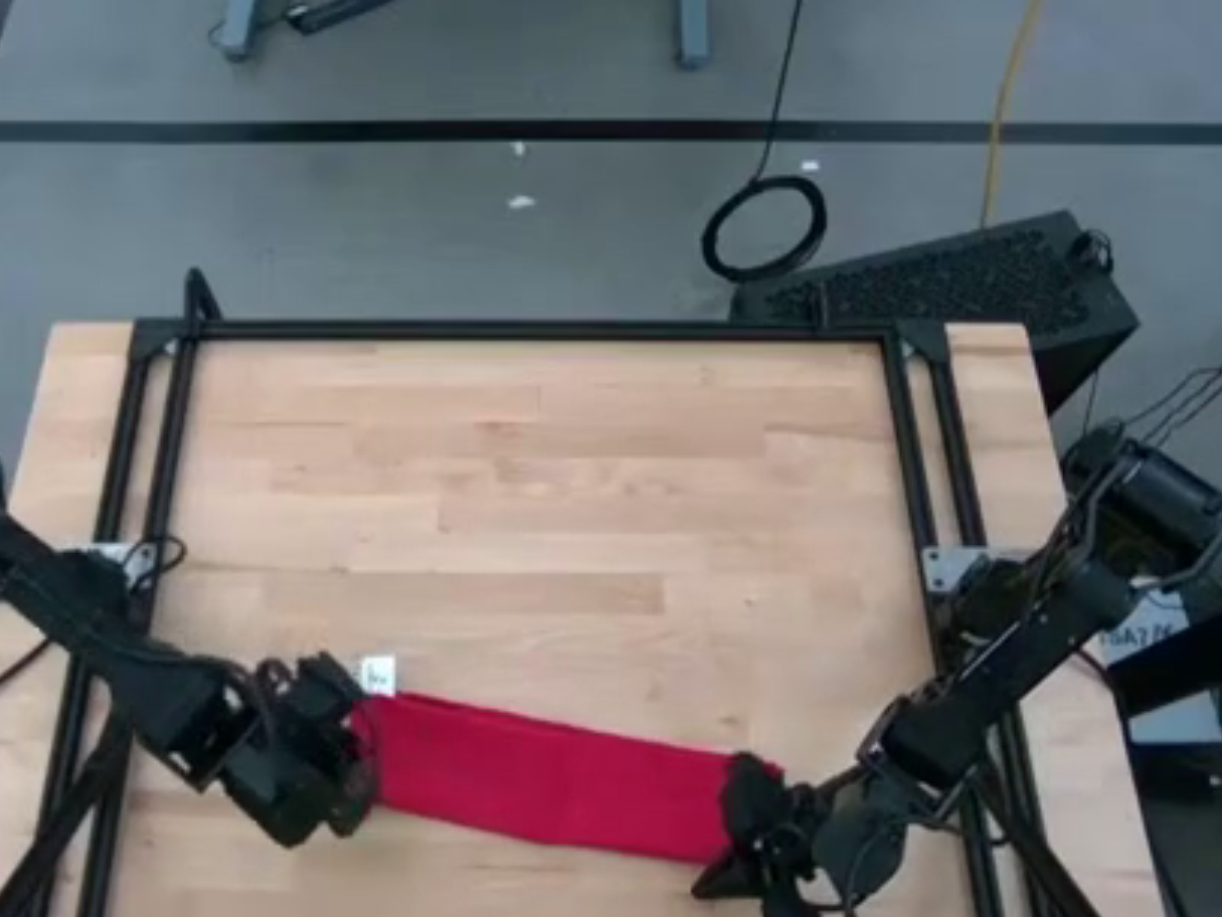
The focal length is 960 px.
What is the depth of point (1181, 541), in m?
0.661
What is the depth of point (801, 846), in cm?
78.3
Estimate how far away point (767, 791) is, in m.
0.802
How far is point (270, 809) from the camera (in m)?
0.703
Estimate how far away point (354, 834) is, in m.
0.810
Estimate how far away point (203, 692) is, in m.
0.709
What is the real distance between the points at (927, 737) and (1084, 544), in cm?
19.1
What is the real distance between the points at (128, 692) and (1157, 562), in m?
0.750
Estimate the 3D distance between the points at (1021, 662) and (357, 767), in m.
0.531
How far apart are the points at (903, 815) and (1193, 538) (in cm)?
27.6
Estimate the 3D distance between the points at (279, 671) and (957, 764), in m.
0.582
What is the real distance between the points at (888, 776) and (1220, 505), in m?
0.303
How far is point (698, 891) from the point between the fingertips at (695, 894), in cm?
1.2
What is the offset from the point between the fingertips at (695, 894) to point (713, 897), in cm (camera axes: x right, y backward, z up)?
1.4, 1.1, 0.2
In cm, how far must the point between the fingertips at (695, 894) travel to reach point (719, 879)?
3.7
